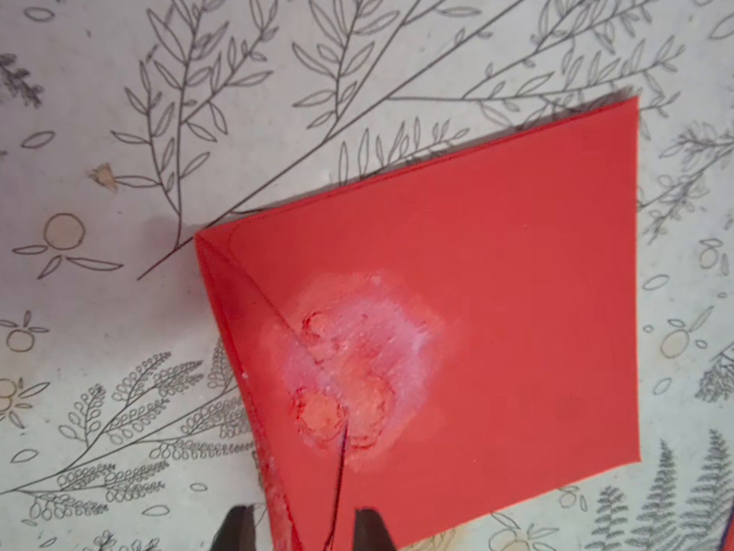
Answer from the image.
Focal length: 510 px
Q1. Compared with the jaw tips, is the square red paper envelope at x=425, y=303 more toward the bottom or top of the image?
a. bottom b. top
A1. b.

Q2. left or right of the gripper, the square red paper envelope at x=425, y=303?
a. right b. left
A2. a.

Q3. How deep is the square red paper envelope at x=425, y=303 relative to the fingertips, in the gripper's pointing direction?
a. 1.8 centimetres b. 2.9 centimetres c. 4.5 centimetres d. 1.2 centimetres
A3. c.

